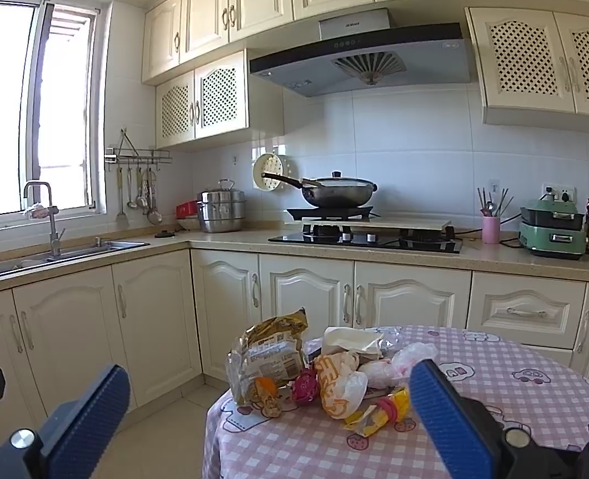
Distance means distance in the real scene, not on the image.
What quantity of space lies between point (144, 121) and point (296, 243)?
1353mm

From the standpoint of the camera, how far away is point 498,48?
3.298 feet

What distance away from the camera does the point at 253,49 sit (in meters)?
1.575

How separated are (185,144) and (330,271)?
4.278ft

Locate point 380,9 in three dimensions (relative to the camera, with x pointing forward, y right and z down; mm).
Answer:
(1155, 369, -956)

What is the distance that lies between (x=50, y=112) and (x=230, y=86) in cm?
105.9

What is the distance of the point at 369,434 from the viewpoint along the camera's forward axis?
340 millimetres

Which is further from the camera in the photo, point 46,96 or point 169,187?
point 169,187

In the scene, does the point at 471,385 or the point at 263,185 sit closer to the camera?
the point at 471,385

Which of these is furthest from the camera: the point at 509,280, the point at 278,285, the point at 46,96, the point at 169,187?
the point at 169,187

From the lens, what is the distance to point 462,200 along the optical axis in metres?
1.457

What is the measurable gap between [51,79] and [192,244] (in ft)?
4.411

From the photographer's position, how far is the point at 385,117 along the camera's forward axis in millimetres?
1596

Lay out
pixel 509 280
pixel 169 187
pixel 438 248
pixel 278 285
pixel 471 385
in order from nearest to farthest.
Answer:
1. pixel 471 385
2. pixel 509 280
3. pixel 438 248
4. pixel 278 285
5. pixel 169 187

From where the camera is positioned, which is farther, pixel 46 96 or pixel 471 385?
pixel 46 96

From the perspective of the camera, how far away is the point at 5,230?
1.220 metres

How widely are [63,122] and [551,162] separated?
2.545m

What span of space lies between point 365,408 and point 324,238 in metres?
1.048

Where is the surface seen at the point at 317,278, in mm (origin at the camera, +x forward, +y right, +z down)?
(1247, 85, 143)

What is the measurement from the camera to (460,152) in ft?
4.698

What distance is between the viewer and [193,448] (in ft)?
3.819

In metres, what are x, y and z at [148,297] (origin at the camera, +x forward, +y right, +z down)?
(1.361, -0.626, 0.244)

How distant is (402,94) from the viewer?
1535mm
